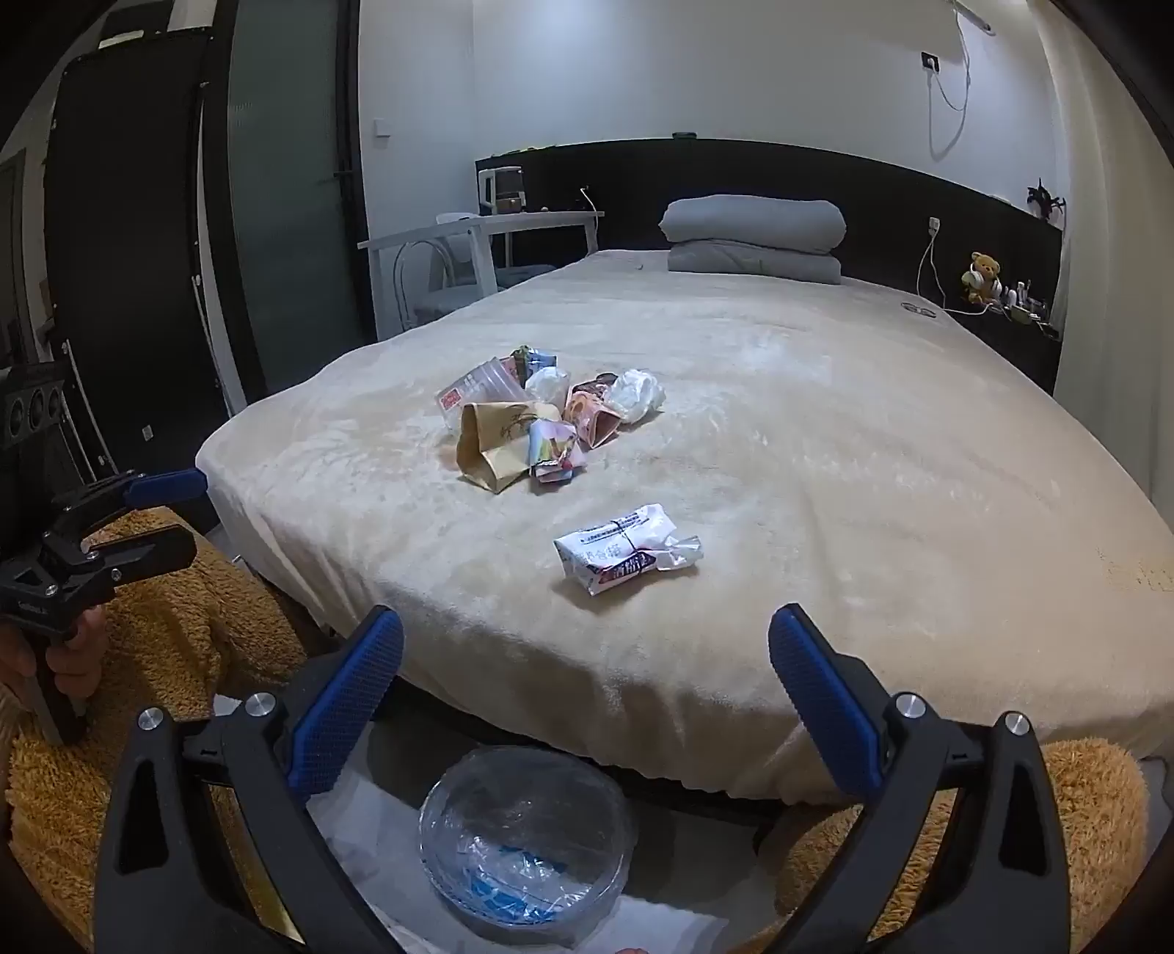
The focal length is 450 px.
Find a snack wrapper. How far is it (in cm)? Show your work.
Pixel: (605, 555)
Endpoints: (565, 573), (675, 532)
Size in the image = sqrt((675 - 565)^2 + (573 - 532)^2) = 117 px
Real size: about 7.4 cm
Distance = focal length * real size / size in the image = 450 * 7.4 / 117 = 28.5 cm
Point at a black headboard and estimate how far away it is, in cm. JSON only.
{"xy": [886, 203], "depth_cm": 130.7}
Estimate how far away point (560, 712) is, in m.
0.292
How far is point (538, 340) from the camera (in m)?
0.669
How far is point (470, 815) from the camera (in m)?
0.468
